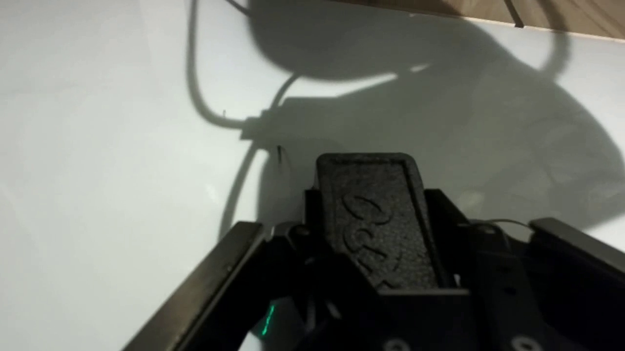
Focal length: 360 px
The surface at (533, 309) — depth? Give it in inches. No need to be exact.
3 inches
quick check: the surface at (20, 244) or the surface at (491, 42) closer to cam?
the surface at (20, 244)
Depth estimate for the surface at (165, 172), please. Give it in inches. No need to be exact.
9 inches
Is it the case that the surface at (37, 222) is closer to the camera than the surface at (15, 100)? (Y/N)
Y
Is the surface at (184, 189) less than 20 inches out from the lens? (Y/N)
Y
